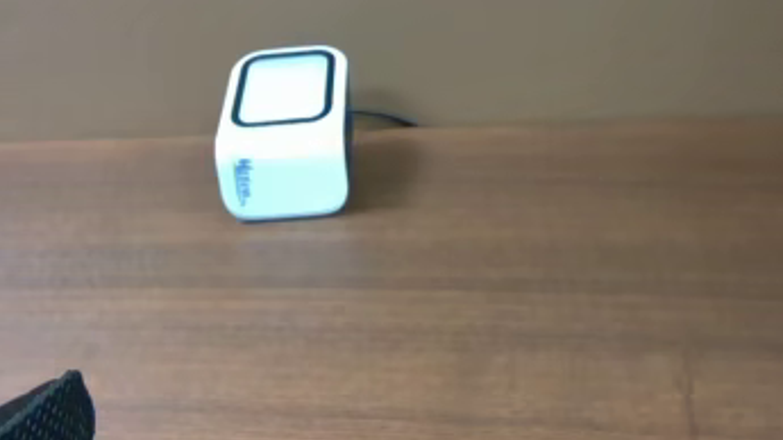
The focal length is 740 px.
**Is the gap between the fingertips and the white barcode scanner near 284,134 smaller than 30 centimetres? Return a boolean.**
False

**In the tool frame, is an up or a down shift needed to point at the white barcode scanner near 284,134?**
Down

